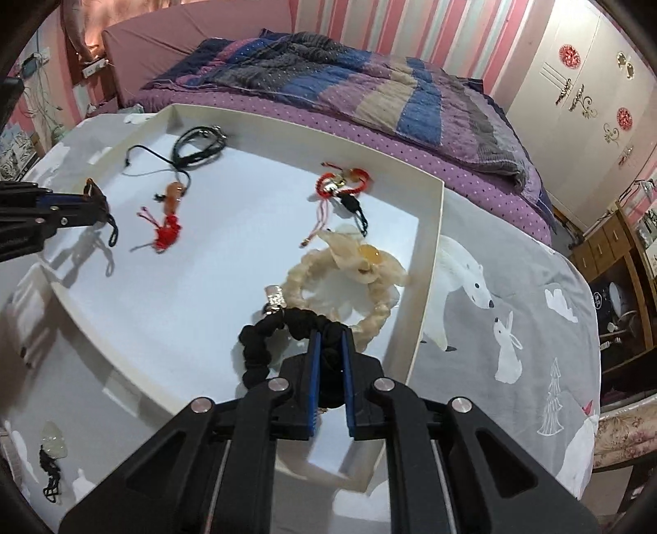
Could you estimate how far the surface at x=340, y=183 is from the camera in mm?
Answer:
Approximately 213 mm.
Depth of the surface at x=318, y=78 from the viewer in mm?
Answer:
About 907 mm.
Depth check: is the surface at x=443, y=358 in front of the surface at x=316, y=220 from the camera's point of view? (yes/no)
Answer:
Yes
